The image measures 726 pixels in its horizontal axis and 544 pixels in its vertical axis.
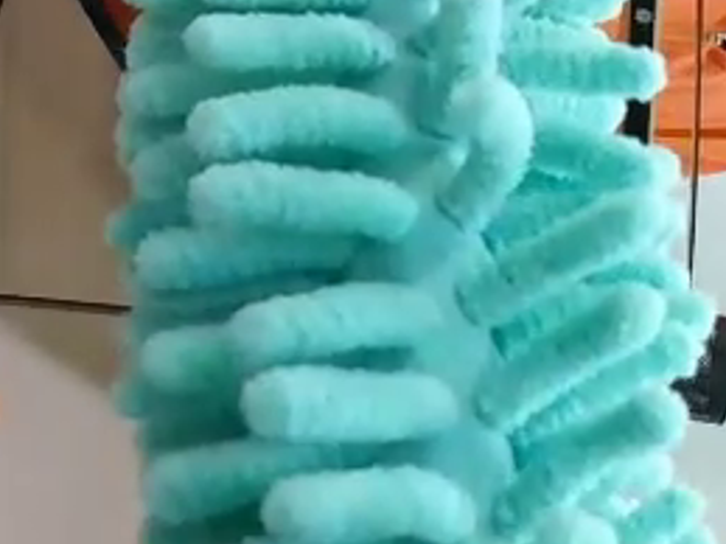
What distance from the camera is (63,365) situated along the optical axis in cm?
62.3

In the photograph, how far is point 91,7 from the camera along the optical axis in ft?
2.18

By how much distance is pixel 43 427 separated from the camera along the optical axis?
23.59 inches

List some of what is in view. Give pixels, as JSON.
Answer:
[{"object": "teal fluffy duster", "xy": [388, 295]}]

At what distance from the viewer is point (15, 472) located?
22.14 inches

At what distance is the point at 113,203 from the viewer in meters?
0.69

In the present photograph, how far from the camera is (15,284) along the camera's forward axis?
1.805 feet
